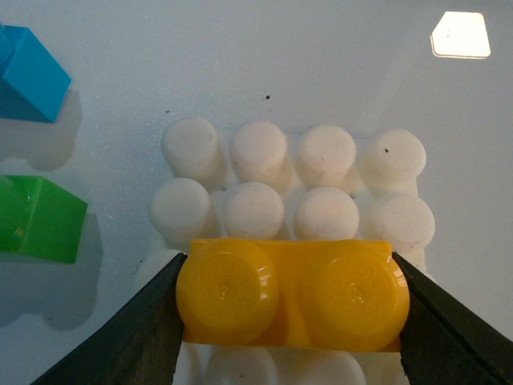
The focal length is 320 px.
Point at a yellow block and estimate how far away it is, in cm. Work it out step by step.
Position in the image: (330, 294)
Opposite edges: (176, 287), (408, 298)
Span in the image = √((408 - 176)² + (298 - 287)²) = 232 px
Actual span ≈ 5.7 cm
Depth = focal length · actual span / span in the image = 320 · 5.7 / 232 = 7.9 cm
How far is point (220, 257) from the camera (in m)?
0.079
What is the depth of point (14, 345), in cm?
14.3
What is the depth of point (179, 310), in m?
0.079
